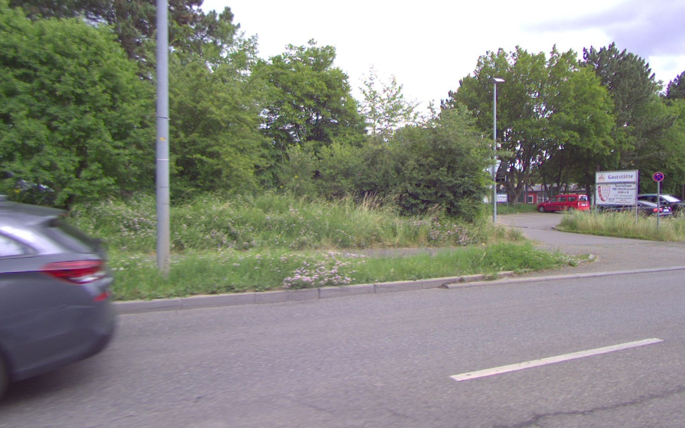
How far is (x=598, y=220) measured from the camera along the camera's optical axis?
22.4 meters

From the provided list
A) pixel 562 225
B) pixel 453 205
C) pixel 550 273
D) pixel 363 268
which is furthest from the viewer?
pixel 562 225

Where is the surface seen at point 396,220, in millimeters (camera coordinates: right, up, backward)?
(1832, -207, -14856)

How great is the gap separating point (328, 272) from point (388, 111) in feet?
84.4

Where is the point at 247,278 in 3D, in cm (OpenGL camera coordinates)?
(-148, -96, -691)

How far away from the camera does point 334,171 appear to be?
16826mm

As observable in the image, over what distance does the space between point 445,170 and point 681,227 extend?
42.8ft

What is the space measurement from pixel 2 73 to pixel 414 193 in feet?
39.6

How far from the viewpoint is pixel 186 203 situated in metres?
11.9

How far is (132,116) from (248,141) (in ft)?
14.3

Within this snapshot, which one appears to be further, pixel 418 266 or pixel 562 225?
pixel 562 225

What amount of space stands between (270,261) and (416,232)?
309 inches

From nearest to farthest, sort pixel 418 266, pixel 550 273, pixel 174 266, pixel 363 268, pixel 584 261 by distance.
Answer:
pixel 174 266, pixel 363 268, pixel 418 266, pixel 550 273, pixel 584 261

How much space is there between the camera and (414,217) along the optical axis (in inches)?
614

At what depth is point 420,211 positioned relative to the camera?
16290 millimetres

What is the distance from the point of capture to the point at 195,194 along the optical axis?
515 inches

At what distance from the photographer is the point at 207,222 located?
11.6m

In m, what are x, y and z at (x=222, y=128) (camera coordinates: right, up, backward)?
(-3.72, 2.55, -13.72)

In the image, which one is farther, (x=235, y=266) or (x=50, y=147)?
(x=50, y=147)

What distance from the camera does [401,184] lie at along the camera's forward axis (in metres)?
15.6

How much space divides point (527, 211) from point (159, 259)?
38508mm

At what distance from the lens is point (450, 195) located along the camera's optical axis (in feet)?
51.1
